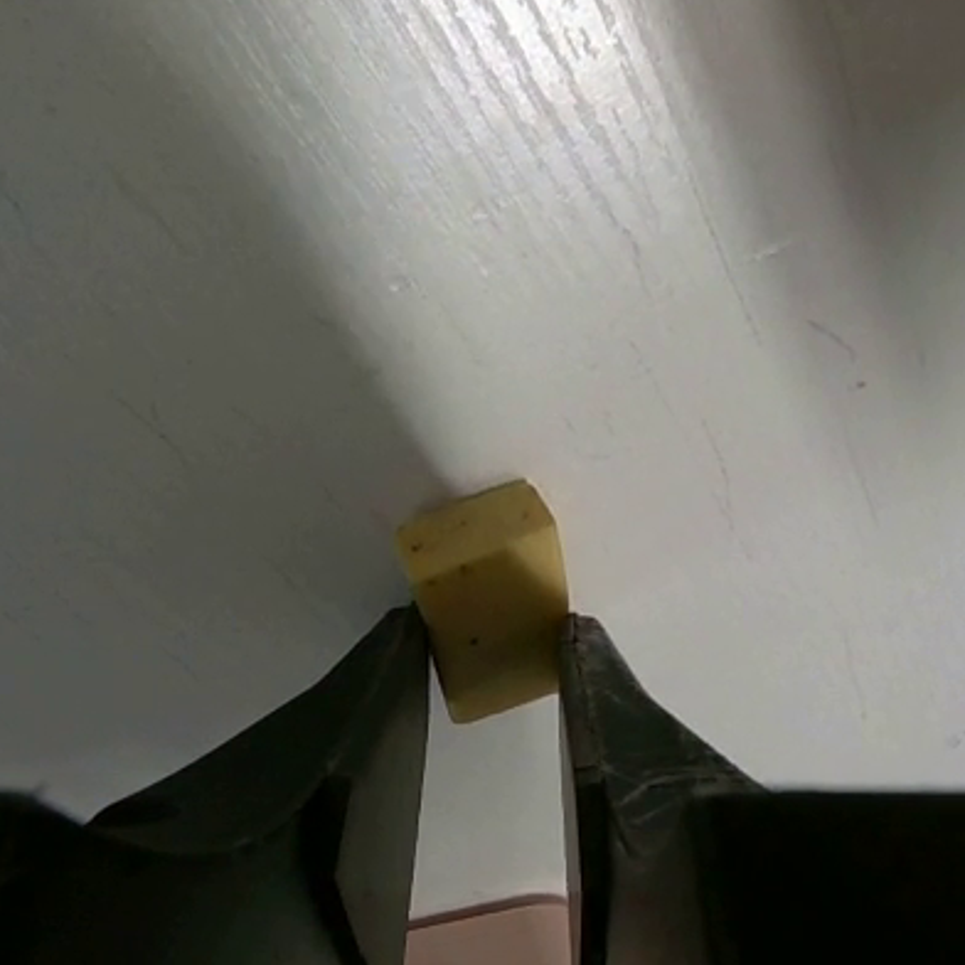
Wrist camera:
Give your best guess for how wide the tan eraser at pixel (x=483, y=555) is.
About 2.1 centimetres, judging by the image.
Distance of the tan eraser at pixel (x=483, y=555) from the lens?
That's 13.2 centimetres.
